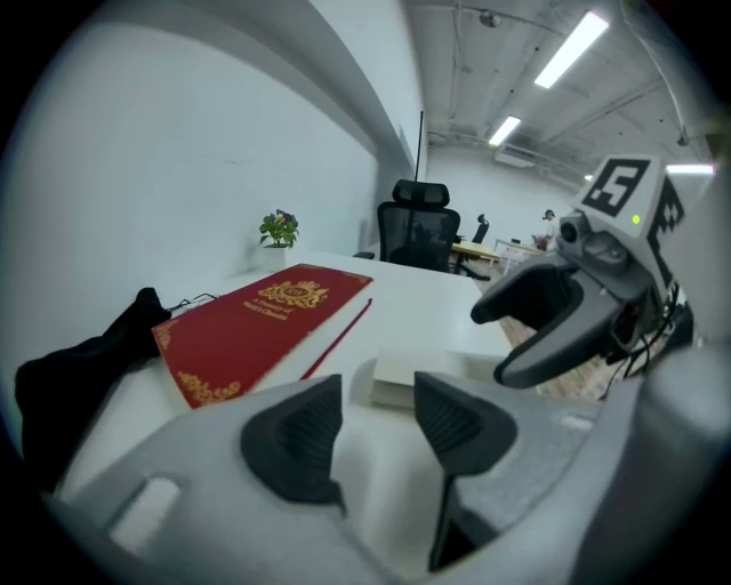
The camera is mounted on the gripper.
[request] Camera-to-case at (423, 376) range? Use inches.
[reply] The depth is 3.4 in.
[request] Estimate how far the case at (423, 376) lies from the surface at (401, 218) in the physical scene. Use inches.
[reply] I get 41.1 in.
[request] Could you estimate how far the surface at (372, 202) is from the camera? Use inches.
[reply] Depth: 45.4 in.
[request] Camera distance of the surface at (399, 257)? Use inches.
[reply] The surface at (399, 257) sits about 40.8 in away.
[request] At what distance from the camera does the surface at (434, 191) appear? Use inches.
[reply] Roughly 36.0 in from the viewpoint.
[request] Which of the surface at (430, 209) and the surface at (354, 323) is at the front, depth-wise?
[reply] It's the surface at (354, 323).
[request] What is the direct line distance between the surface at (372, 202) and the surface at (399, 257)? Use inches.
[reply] Just about 18.7 in.
